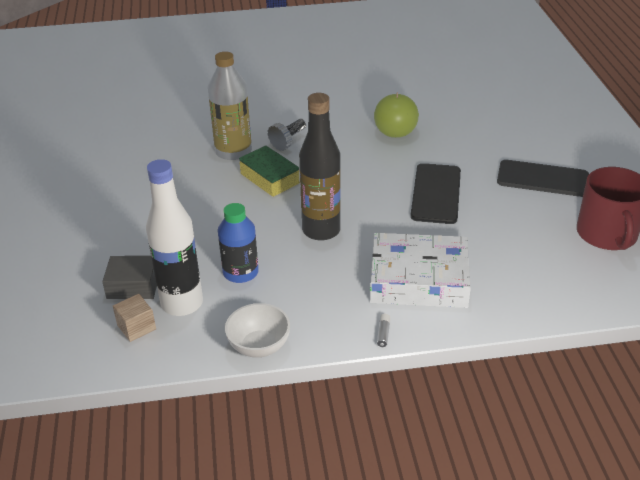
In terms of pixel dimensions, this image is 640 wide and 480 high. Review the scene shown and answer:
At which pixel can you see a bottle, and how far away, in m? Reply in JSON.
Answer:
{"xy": [229, 109], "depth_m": 1.404}

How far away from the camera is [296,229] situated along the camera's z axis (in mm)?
1318

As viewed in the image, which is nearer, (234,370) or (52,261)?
(234,370)

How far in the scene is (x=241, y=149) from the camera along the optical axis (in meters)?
1.461

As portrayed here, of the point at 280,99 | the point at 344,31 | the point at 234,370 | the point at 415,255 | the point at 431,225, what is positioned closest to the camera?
the point at 234,370

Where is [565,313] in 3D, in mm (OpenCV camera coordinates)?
(338, 101, 1166)

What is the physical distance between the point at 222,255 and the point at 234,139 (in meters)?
0.305

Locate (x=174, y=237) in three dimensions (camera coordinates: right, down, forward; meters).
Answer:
(-0.187, -0.003, 1.090)

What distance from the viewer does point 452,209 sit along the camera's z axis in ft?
4.385

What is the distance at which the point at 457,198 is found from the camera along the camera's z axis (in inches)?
53.48

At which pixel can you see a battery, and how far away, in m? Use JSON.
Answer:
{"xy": [383, 330], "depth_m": 1.128}

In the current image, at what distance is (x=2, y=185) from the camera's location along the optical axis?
1.423 meters

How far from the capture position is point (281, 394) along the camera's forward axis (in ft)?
6.494

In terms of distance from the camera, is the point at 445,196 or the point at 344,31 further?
the point at 344,31

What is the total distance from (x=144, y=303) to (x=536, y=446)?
1071 mm

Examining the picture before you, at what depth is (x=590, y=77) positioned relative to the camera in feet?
5.468

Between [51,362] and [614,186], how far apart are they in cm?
85.9

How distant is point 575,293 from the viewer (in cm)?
119.6

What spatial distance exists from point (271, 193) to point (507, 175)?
1.284 ft
